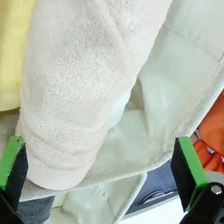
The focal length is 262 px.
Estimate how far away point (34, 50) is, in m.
0.144
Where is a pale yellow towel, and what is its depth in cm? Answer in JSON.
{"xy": [2, 10], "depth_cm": 16.1}
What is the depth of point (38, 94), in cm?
15.2
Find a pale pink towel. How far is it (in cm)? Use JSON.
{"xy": [96, 39], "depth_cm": 12.9}
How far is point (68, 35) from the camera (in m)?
0.131
